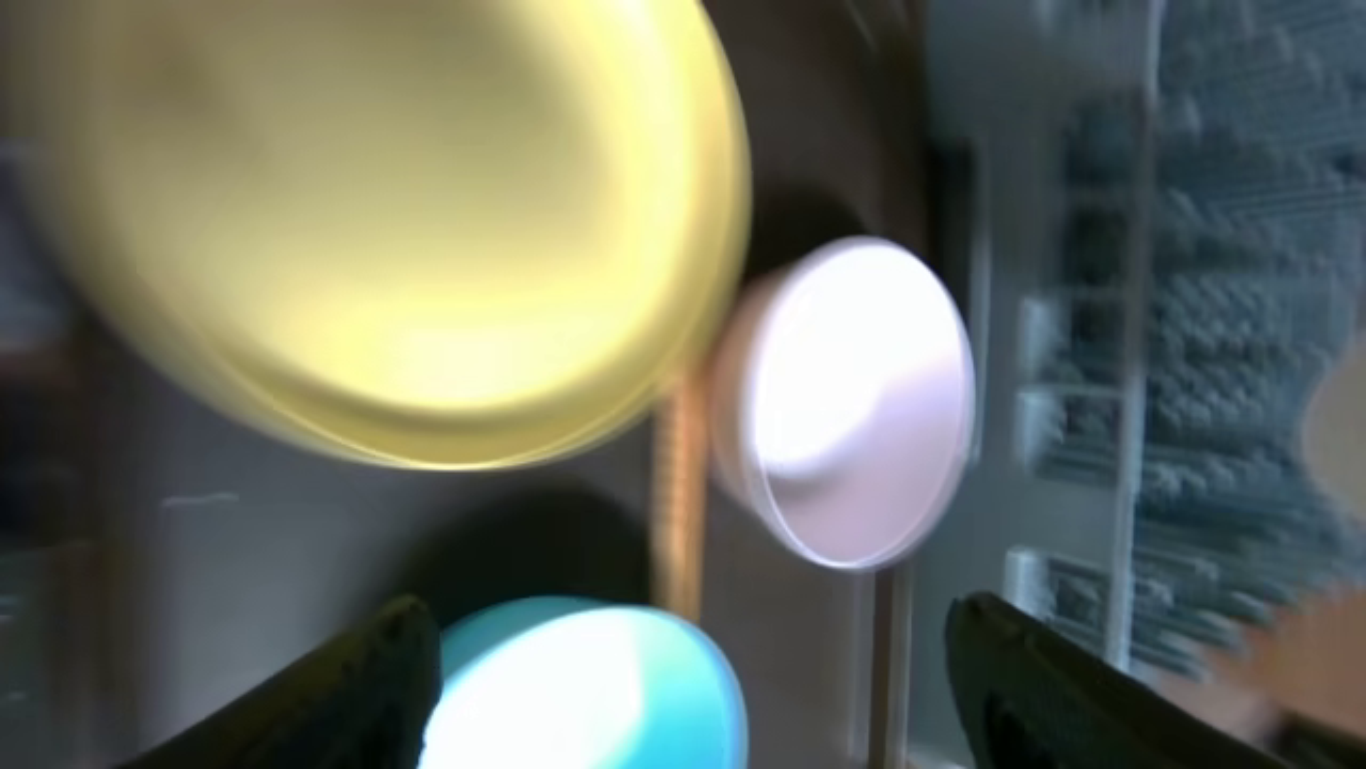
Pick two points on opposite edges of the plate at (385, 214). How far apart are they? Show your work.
Physical span ~ 19.4 cm
Opposite edges: (54, 234), (745, 234)
Span in the image = 745 - 54 = 691 px
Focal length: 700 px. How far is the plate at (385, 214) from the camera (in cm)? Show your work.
Depth = focal length * physical span / span in the image = 700 * 19.4 / 691 = 19.7 cm
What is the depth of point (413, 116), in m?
0.205
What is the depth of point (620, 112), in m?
0.240
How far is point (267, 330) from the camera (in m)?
0.184
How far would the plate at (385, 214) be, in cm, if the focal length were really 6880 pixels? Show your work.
Depth = focal length * physical span / span in the image = 6880 * 19.4 / 691 = 193.2 cm
